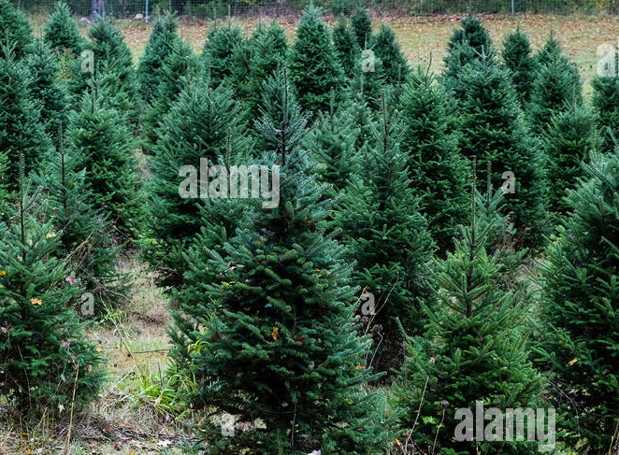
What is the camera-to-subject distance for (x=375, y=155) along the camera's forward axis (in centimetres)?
1033

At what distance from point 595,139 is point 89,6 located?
84.1 feet

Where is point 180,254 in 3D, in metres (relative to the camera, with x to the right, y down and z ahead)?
(-1.33, 0.28, 11.26)

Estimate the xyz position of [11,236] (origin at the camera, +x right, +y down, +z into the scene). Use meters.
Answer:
(-2.43, 0.08, 8.77)

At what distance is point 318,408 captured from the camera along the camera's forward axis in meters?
6.53

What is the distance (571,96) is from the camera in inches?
677

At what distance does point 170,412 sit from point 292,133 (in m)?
3.55

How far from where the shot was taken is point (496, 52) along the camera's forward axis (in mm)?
19273

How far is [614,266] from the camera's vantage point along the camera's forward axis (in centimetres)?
861

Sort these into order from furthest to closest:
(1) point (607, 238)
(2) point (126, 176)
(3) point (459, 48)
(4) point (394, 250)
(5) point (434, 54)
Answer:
1. (5) point (434, 54)
2. (3) point (459, 48)
3. (2) point (126, 176)
4. (4) point (394, 250)
5. (1) point (607, 238)

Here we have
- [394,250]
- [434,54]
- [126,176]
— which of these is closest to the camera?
[394,250]

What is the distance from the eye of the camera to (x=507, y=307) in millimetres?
7601

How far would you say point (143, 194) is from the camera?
1268cm

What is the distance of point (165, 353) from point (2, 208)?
2.42 m

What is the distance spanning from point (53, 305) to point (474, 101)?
320 inches

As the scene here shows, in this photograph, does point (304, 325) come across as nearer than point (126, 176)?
Yes

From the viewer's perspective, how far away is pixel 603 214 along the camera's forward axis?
28.0 ft

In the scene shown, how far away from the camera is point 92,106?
13113 millimetres

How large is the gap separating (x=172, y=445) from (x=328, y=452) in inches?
105

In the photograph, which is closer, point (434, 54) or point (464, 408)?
point (464, 408)

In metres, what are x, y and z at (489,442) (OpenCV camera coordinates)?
(1.20, 1.44, 7.42)

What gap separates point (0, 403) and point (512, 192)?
26.5ft
